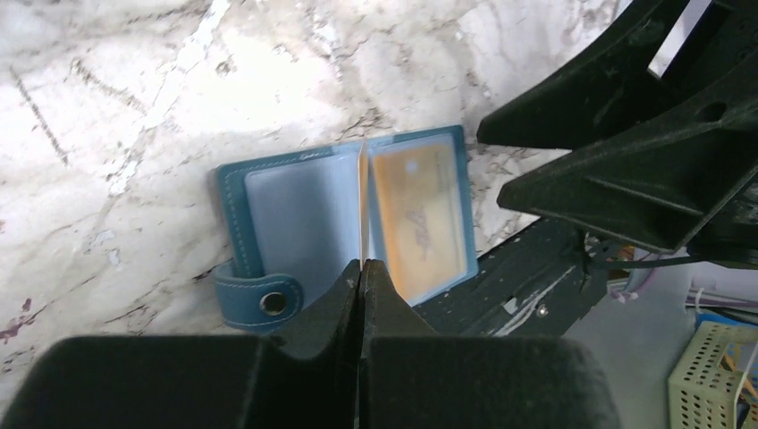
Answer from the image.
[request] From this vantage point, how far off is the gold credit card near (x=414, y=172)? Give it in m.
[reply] roughly 0.222 m
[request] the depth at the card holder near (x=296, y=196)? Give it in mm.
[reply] roughly 178 mm
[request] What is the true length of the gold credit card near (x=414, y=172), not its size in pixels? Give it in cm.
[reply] roughly 8.7 cm
